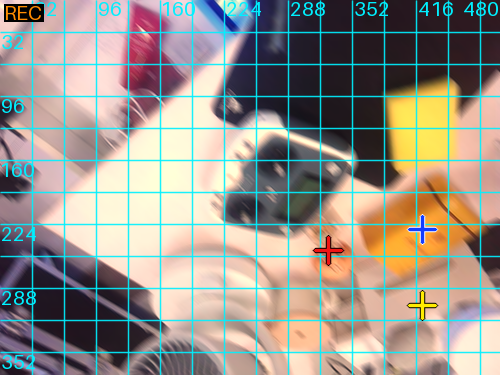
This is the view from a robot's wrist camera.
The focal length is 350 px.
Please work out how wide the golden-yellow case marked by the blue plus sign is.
In reality, the golden-yellow case marked by the blue plus sign is 9.4 cm wide.
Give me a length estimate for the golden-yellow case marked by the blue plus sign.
End to end, the golden-yellow case marked by the blue plus sign spans about 13.2 cm.
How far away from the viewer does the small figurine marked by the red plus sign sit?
In this image, the depth of the small figurine marked by the red plus sign is roughly 48.3 cm.
